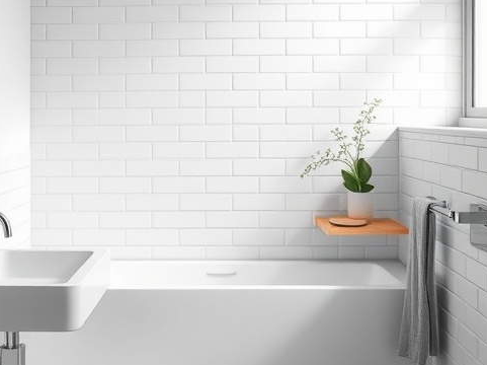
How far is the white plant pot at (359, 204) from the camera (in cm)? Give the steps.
Endpoints: (360, 192), (360, 220)
Actual span ≈ 15.0 cm
Span in the image = 220 − 192 = 28 px
Focal length ≈ 790 px
Depth = focal length × actual span / span in the image = 790 × 15.0 / 28 = 423.2 cm
